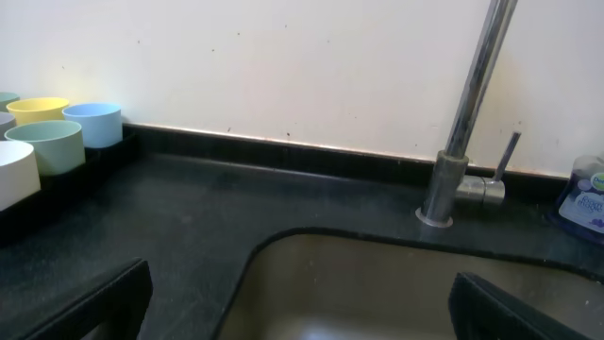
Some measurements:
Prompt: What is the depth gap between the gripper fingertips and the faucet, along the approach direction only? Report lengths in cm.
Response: 25.9 centimetres

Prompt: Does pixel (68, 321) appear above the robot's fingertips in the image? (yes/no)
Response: no

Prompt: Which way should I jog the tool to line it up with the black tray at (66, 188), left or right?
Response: left

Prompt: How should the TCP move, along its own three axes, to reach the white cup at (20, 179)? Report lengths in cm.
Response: 29.1 centimetres to the left, then 7.9 centimetres down, then 19.9 centimetres forward

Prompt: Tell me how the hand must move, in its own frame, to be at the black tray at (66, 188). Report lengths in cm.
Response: 29.0 centimetres to the left, then 11.7 centimetres down, then 24.6 centimetres forward

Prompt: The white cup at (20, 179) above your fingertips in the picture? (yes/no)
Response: yes

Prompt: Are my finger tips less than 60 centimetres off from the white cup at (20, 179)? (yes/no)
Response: yes

